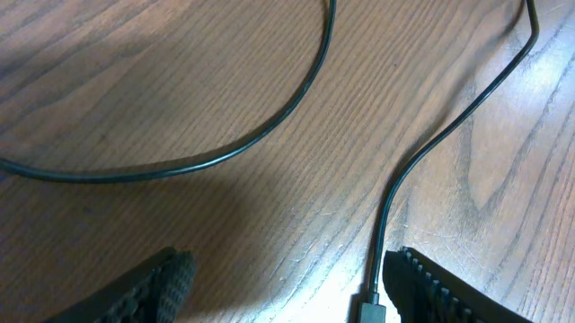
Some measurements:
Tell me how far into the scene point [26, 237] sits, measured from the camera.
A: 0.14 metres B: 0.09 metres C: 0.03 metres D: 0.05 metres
A
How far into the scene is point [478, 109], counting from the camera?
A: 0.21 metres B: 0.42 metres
A
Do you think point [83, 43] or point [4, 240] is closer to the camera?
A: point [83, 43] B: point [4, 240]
B
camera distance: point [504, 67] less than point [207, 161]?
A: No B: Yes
A
